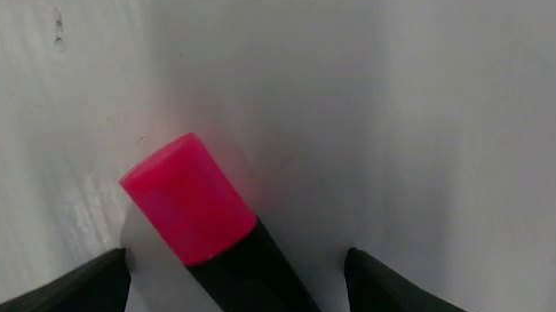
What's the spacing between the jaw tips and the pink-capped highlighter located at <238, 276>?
14 mm

